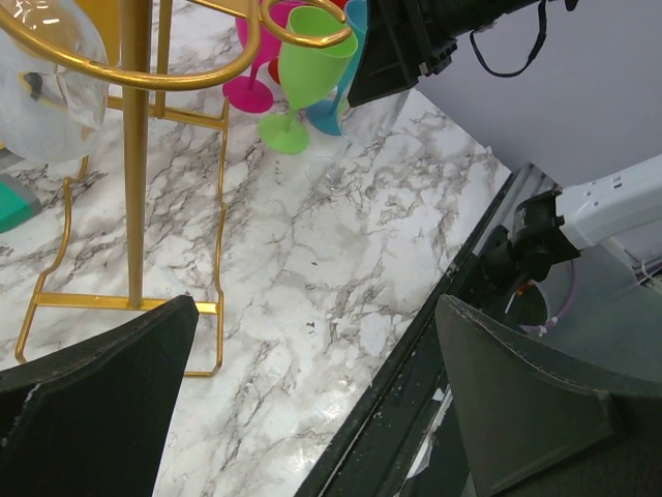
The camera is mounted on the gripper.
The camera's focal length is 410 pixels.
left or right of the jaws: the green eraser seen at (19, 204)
Left, that's it.
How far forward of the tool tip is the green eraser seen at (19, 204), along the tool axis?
Around 7.8 inches to go.
